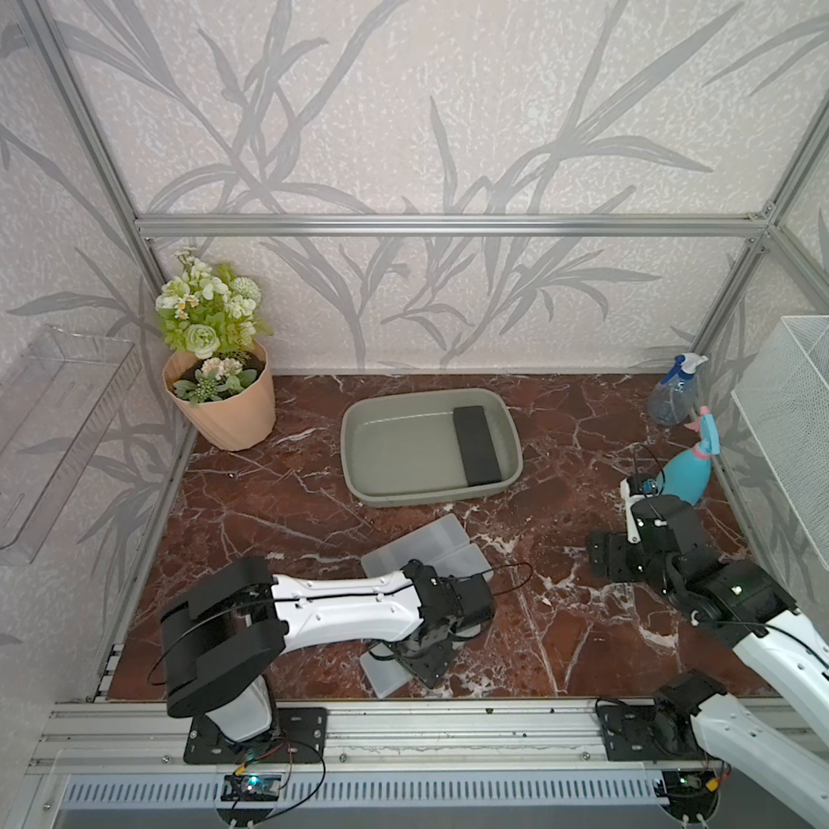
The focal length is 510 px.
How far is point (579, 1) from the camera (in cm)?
72.6
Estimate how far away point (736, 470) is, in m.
1.099
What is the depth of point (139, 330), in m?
1.019
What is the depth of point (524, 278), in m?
1.089
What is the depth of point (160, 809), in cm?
70.4
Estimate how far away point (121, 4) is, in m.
0.725
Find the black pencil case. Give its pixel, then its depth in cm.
(475, 442), 109.3 cm
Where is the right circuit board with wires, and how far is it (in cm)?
(691, 792), 72.7 cm
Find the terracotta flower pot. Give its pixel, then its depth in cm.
(235, 422), 97.9 cm
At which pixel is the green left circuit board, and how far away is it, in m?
(236, 787), 0.726 m
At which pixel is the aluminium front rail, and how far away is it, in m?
(367, 740), 0.757 m
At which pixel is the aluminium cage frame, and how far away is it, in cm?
(66, 735), 76.3 cm
